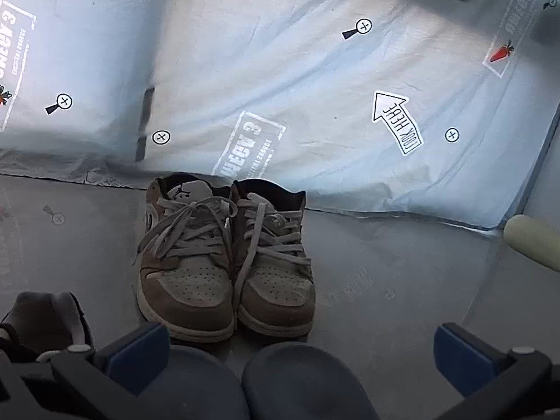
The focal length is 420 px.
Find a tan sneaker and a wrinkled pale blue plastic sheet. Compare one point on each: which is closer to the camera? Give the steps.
Tan sneaker: at (183, 287), depth ≈ 36.4 cm
Wrinkled pale blue plastic sheet: at (195, 20), depth ≈ 56.7 cm
Compare the depths: 36.4 < 56.7
Closer to the camera: tan sneaker
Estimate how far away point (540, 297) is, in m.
0.659
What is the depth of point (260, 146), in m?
0.706
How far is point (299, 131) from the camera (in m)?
0.709
